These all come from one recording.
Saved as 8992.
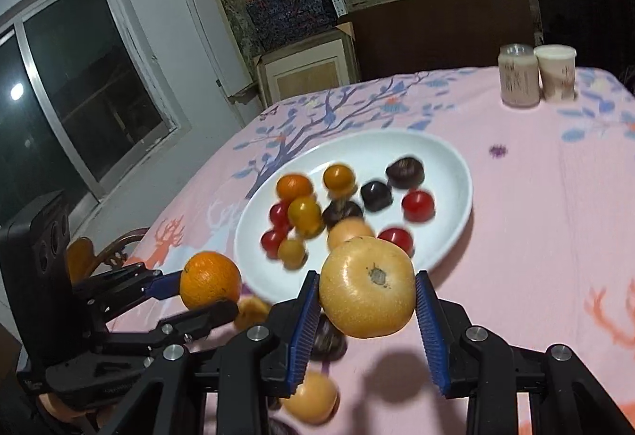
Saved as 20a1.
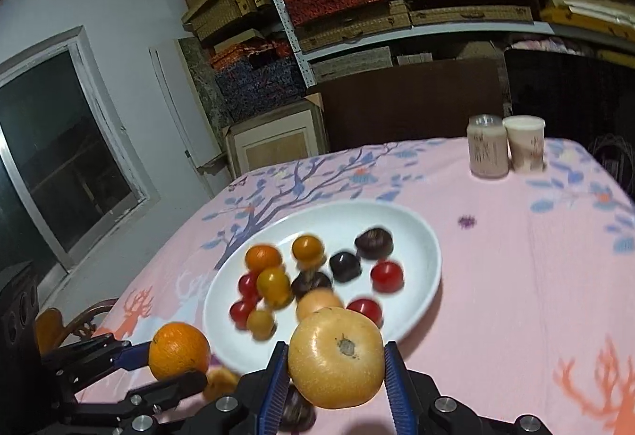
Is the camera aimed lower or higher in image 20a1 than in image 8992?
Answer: higher
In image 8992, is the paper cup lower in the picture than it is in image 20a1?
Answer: no
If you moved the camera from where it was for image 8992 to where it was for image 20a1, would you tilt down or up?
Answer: up
